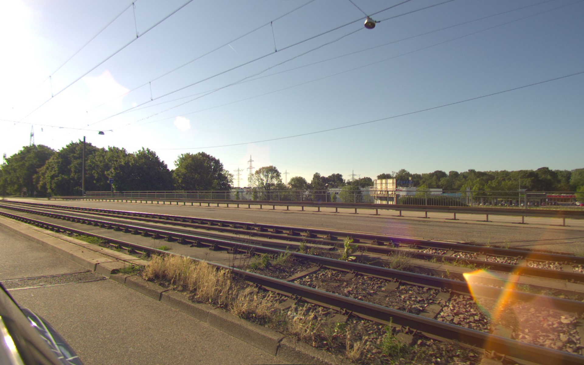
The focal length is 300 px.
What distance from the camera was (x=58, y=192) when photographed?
6679 centimetres

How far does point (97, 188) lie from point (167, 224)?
57825 mm

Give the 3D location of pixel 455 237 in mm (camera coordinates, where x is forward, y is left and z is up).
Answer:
(9168, -5070, -1642)

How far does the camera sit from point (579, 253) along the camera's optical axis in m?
6.10

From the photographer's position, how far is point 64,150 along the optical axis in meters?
72.3

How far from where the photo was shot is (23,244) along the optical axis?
25.4ft

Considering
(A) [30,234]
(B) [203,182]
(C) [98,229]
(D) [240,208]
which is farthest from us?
(B) [203,182]

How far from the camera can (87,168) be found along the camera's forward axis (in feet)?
195

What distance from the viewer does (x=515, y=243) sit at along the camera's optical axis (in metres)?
7.99

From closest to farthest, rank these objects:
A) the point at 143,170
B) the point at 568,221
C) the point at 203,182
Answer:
1. the point at 568,221
2. the point at 143,170
3. the point at 203,182

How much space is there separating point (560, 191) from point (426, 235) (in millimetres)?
10434

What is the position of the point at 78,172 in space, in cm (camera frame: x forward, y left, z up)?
(6431, 4434, 178)

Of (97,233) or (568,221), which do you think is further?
(568,221)

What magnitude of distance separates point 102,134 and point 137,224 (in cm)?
2666

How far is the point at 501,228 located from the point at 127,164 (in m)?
55.5

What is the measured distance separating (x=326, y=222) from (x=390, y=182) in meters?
29.2

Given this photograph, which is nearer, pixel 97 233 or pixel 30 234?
pixel 30 234

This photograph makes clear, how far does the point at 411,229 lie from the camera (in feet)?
36.9

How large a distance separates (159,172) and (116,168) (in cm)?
844

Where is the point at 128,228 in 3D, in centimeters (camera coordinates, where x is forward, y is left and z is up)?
(1026, 539, -156)

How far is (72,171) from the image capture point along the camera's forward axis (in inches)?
2513

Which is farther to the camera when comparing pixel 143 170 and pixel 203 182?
pixel 203 182

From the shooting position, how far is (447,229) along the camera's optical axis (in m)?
11.1
